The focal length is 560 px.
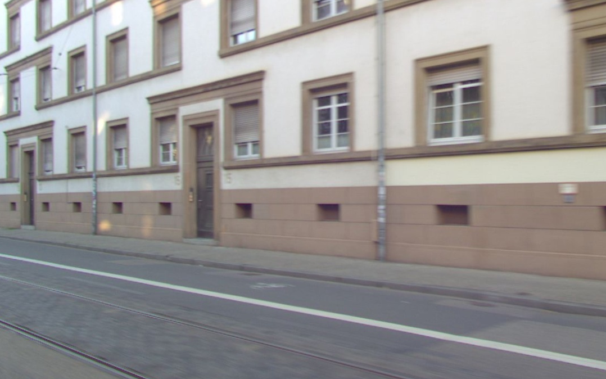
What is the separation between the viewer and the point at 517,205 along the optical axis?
33.1ft

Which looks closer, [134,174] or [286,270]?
[286,270]

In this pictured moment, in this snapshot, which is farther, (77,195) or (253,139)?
(77,195)

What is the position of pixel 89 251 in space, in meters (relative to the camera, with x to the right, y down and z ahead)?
(-6.68, 1.89, 18.37)

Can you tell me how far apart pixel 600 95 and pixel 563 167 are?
4.78 feet

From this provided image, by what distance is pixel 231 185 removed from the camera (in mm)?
16387

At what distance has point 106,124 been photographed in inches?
871

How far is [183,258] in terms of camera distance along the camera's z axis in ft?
49.0

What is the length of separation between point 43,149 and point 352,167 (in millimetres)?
19194

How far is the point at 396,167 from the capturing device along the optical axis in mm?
12103

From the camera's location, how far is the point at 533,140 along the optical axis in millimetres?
9747

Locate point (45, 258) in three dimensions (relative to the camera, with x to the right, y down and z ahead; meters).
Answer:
(-7.03, 1.84, 16.14)

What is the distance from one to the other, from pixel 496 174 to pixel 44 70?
2301 cm

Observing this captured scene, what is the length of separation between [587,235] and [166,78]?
46.7 feet

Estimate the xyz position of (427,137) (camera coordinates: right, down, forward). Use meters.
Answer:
(2.65, -1.07, 11.70)

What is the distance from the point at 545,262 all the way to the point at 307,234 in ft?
20.1

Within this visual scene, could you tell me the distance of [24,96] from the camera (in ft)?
93.0

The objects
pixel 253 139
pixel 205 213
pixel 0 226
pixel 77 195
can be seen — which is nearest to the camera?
pixel 253 139

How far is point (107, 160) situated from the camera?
72.4 ft

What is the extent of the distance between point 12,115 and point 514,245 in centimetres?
2687

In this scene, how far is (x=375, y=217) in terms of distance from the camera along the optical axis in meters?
12.5

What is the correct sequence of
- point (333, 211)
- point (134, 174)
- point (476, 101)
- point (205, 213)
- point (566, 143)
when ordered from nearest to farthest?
point (566, 143)
point (476, 101)
point (333, 211)
point (205, 213)
point (134, 174)

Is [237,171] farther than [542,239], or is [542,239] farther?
[237,171]
